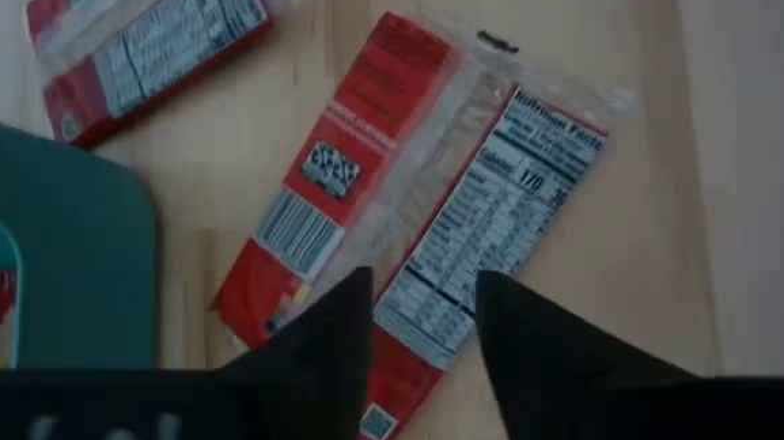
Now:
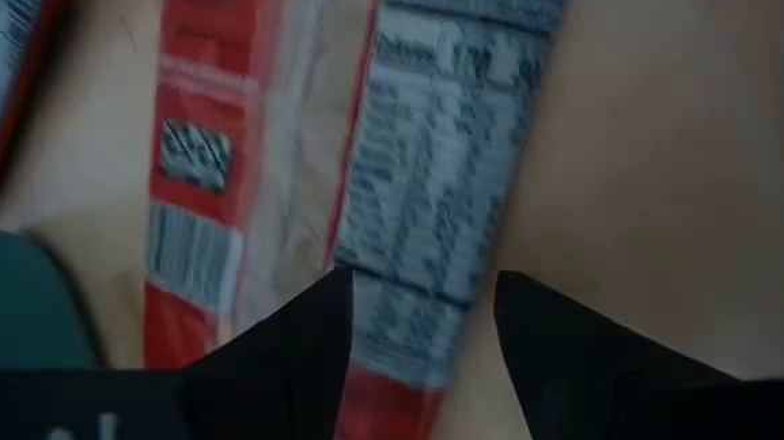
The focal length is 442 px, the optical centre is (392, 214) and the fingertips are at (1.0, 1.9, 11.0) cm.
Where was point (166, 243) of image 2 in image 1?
[281, 220]
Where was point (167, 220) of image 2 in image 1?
[289, 205]
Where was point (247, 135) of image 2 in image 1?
[375, 172]
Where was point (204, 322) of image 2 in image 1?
[289, 283]
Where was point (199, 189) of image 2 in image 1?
[323, 191]
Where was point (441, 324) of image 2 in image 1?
[459, 327]
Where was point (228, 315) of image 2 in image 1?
[311, 283]
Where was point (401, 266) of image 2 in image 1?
[447, 282]
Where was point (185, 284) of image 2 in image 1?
[285, 252]
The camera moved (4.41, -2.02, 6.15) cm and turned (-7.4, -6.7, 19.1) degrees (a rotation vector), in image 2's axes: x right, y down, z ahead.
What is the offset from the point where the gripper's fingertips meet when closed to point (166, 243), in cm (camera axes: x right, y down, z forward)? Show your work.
Same point in image 1: (281, 220)
Lens distortion: small
With the camera's turn undone = (281, 220) rotated by (7.4, 6.7, -19.1) degrees = (332, 191)
Disparity in x = 332 - 166 = 166 px
Pixels from centre = 332 - 392 = -60 px
Depth = (focal length · move right - pixels from centre · move ahead) / disparity = (442 · 4.41 - (-60) · 6.15) / 166 = (1949.22 - (-369)) / 166 = 2318.22 / 166 = 14.0 cm
Right of the camera = (x - centre x) · depth / focal length = (166 - 392) · 14.0 / 442 = -7.2 cm
Down from the camera = (y - centre y) · depth / focal length = (243 - 214) · 14.0 / 442 = 0.9 cm
From the fingertips = (right, down, depth) - fingertips = (-7.2, 0.9, 14.0) - (1.0, 1.9, 11.0) = (-8.2, -1.0, 3.0) cm
If I closed now, would that point be between the fingertips? no
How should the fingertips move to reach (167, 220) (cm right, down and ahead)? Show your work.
Same point in image 1: (289, 205)
Lens distortion: small
With the camera's turn undone = (289, 205) rotated by (7.4, 6.7, -19.1) degrees = (334, 175)
Disparity in x = 334 - 167 = 167 px
Pixels from centre = 334 - 392 = -58 px
Depth = (focal length · move right - pixels from centre · move ahead) / disparity = (442 · 4.41 - (-58) · 6.15) / 167 = (1949.22 - (-356.7)) / 167 = 2305.92 / 167 = 13.8 cm
Right of the camera = (x - centre x) · depth / focal length = (167 - 392) · 13.8 / 442 = -7.0 cm
Down from the camera = (y - centre y) · depth / focal length = (220 - 214) · 13.8 / 442 = 0.2 cm
From the fingertips = (right, down, depth) - fingertips = (-7.0, 0.2, 13.8) - (1.0, 1.9, 11.0) = (-8.0, -1.7, 2.8) cm
If I closed now, would that point be between the fingertips? no
